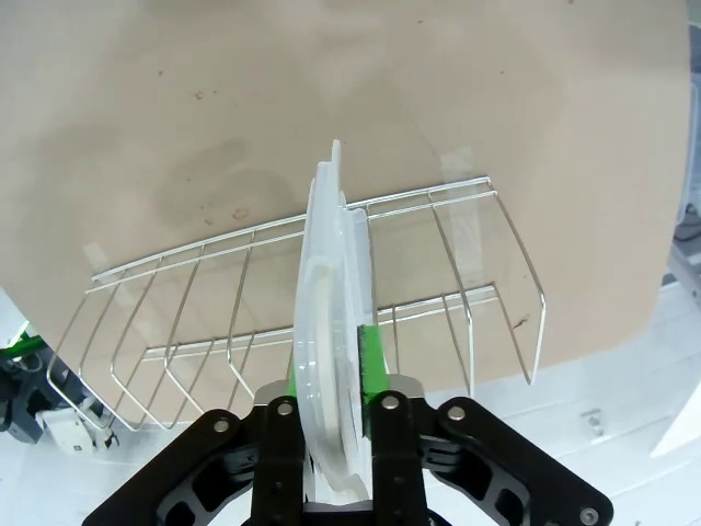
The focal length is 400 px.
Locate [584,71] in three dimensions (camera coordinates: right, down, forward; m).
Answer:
(0.126, -0.109, 0.174)

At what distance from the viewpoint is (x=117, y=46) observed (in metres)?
0.174

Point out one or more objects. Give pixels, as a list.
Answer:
- lid (325,341)

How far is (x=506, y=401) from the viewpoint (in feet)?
4.560

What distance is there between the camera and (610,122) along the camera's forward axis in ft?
0.621

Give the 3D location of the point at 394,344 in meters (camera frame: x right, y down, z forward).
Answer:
(0.030, 0.057, 0.297)

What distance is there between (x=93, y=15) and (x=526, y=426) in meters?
1.567

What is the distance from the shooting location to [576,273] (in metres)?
0.253

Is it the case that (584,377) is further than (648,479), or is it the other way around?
(584,377)

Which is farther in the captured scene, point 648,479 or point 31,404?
point 31,404

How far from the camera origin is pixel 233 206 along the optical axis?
0.235 meters

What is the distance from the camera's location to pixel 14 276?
0.279 meters

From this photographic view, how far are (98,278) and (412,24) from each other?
0.288m

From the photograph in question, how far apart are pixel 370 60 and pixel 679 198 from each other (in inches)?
9.09

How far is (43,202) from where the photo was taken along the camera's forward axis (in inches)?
9.20

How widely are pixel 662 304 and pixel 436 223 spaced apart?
178.5 centimetres

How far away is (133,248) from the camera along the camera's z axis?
25.5cm

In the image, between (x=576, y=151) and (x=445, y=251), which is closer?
(x=576, y=151)
